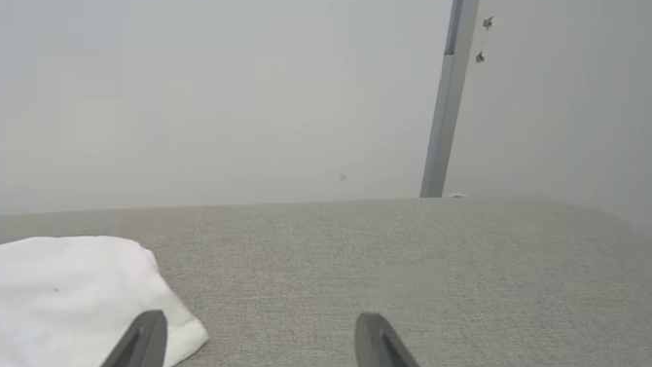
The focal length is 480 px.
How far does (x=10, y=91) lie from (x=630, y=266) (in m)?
0.551

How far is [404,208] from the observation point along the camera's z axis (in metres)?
0.402

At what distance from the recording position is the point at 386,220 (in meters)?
0.379

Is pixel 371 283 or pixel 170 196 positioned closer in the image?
pixel 371 283

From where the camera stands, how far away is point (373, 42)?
53.4cm

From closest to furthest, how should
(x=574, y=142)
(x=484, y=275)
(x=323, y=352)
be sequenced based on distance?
(x=323, y=352)
(x=484, y=275)
(x=574, y=142)

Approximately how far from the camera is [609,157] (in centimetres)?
70.9

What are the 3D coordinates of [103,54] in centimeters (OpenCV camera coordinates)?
(-22.0, -12.9, 46.7)

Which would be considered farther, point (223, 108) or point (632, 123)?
point (632, 123)

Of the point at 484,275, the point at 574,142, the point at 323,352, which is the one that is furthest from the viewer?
the point at 574,142

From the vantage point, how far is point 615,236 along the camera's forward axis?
387 millimetres

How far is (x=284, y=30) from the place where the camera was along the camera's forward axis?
506mm

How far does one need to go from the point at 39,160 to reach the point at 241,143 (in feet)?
0.724

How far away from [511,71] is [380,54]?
18.6 centimetres

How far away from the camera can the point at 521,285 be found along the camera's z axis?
1.015 ft

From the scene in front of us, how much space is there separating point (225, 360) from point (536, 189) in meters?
0.586

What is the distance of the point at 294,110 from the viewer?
538mm

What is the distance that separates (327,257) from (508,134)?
42.4 centimetres

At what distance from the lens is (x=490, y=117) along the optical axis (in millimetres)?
645

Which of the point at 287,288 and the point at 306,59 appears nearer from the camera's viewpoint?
the point at 287,288

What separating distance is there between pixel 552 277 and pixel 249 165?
1.091 ft

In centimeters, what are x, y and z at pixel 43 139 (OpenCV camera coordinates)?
(-29.8, -4.8, 48.1)

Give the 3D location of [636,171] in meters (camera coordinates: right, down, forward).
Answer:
(0.425, -0.013, 0.731)
